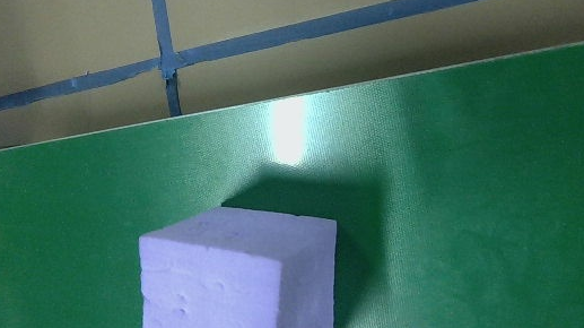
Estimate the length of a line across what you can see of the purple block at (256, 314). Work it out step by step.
Physical size: about 7.7 cm
Edges: (144, 311), (332, 317)
Apparent size = sqrt((332 - 144)^2 + (317 - 311)^2) = 188 px
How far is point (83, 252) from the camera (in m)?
0.276
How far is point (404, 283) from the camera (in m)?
0.218
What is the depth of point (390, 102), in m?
0.212
